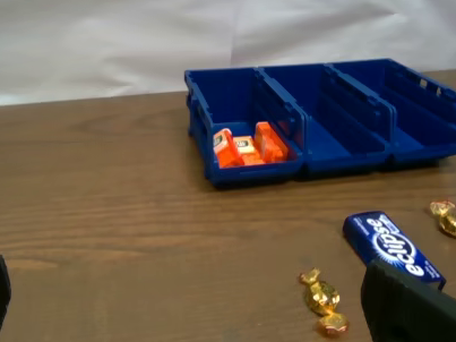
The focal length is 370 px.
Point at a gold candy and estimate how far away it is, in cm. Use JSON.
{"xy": [323, 296], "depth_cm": 27.4}
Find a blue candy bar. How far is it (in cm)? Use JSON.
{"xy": [378, 240], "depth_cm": 29.9}
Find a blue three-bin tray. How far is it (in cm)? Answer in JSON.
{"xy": [362, 116], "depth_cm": 42.4}
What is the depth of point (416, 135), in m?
0.46
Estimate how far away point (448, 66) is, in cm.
69.9
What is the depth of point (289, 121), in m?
0.39
